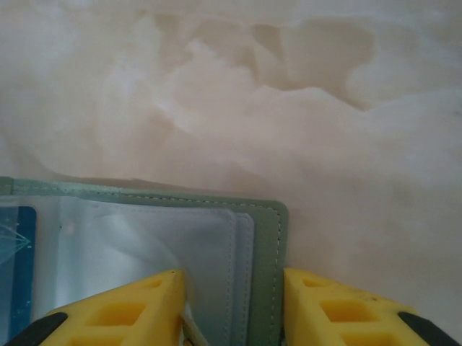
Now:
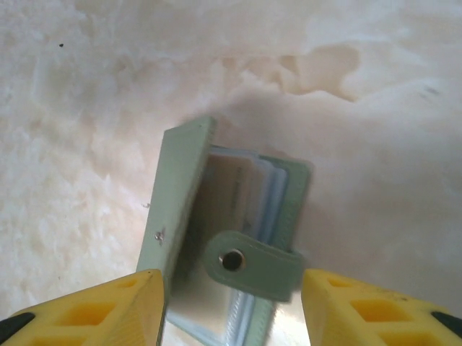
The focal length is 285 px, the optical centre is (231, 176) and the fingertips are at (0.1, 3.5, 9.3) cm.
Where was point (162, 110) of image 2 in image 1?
[48, 88]
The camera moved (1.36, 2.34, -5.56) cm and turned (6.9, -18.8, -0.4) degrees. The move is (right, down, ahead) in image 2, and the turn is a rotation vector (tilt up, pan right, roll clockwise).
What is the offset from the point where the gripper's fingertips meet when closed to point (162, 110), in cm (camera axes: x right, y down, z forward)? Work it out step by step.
In image 1: (48, 88)
Lens distortion: small
With the camera's turn undone = (48, 88) rotated by (-6.9, 18.8, 0.4) degrees = (164, 133)
Parallax in y = 133 − 110 = 23 px
Pixels from centre = 133 − 176 = -43 px
Depth = (focal length × move down − pixels from centre × move ahead) / parallax = (285 × 2.34 − (-43) × (-5.56)) / 23 = (666.9 − 239.08) / 23 = 427.82 / 23 = 18.6 cm
Right of the camera = (x − centre x) × depth / focal length = (162 − 231) × 18.6 / 285 = -4.5 cm
Down from the camera = (y − centre y) × depth / focal length = (110 − 176) × 18.6 / 285 = -4.3 cm
From the fingertips = (right, down, depth) − fingertips = (-4.5, -4.3, 18.6) − (0.1, 3.5, 9.3) = (-4.6, -7.8, 9.3) cm
Between the fingers? no
